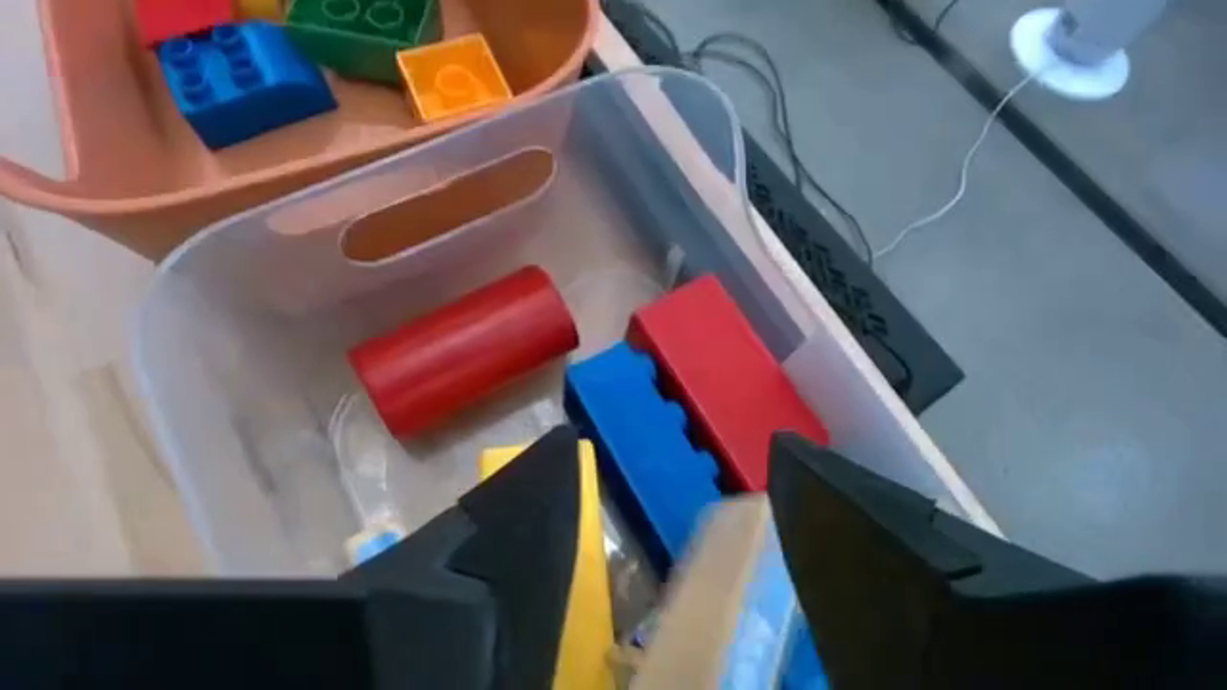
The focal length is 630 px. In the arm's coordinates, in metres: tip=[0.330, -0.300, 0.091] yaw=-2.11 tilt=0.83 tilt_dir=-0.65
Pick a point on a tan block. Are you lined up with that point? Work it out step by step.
Tan block: pixel (700, 574)
Spot straight below the gripper: (637, 514)
Error right in the picture ≈ 0.011 m
Error up in the picture ≈ -0.017 m
Picture right, in the arm's axes = (cos(yaw), sin(yaw)) = (cos(-2.11), sin(-2.11)) = (-0.513, -0.858)
Picture up, in the arm's axes = (-sin(yaw), cos(yaw)) = (0.858, -0.513)
Move = error right × picture right + error up × picture up = 0.011 × (-0.513, -0.858) + (-0.017) × (0.858, -0.513) = (-0.020, -0.001) m
New position = tip + move = (0.330, -0.300) + (-0.020, -0.001) = (0.310, -0.301) m
Length of the move = √((-0.020)² + (-0.001)²) = 0.02002 m
Lined up (within 0.02 m)? 0.02002 ≥ 0.02, so no
